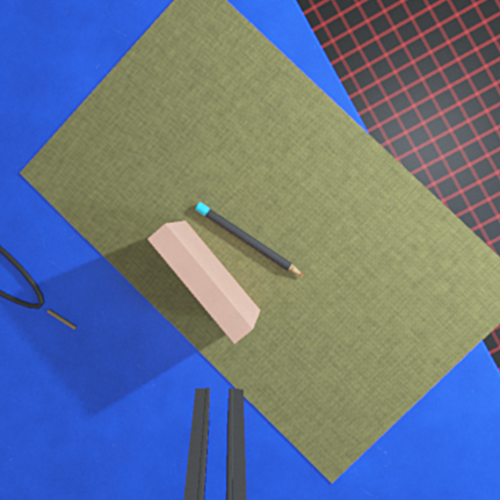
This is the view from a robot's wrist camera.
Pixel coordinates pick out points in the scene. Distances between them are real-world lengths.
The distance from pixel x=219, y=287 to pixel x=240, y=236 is 8cm.
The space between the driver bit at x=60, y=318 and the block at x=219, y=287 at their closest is 14cm.
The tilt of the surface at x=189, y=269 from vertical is 90°.
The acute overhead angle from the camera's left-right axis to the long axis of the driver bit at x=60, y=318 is 31°.
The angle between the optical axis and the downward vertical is 7°.
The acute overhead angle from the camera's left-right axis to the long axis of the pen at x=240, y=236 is 33°.
